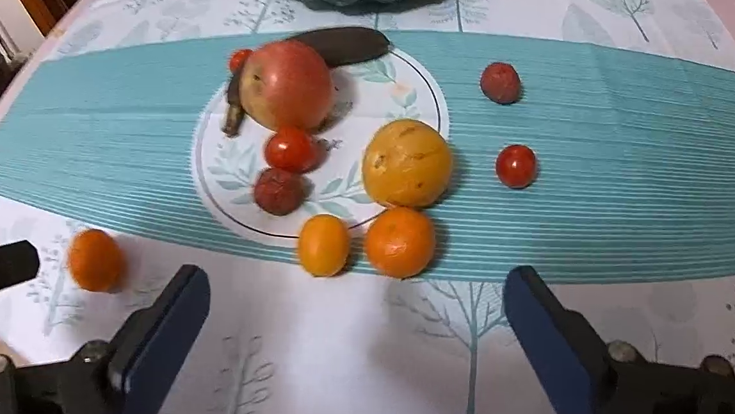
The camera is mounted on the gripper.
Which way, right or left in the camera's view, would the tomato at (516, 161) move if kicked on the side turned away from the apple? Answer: Left
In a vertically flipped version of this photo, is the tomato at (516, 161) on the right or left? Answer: Right
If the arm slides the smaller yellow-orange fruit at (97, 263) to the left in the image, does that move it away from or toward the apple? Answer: Away from
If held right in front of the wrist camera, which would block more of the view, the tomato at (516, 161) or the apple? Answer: The apple
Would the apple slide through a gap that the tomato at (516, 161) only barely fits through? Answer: No
